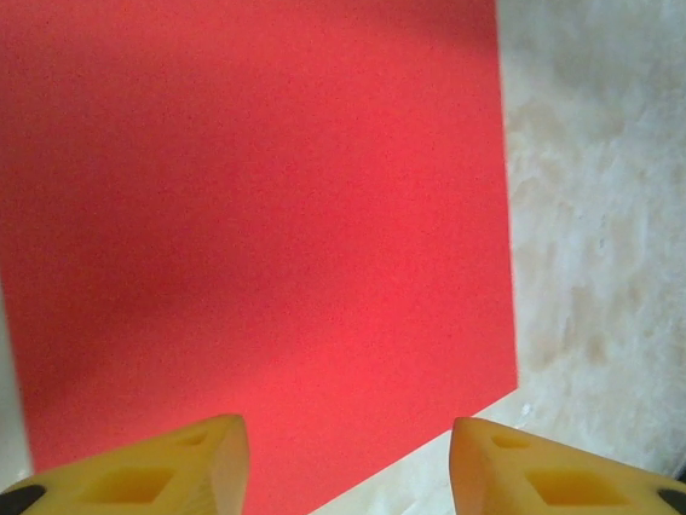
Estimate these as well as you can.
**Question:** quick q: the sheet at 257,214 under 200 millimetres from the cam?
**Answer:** yes

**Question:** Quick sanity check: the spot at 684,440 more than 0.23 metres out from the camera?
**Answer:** yes

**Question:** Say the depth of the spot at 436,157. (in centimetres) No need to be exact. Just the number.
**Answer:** 19

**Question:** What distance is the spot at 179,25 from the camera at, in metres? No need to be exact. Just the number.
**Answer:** 0.12

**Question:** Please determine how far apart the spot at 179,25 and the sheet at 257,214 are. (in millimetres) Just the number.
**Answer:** 52

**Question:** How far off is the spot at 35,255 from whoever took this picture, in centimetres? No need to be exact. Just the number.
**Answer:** 10

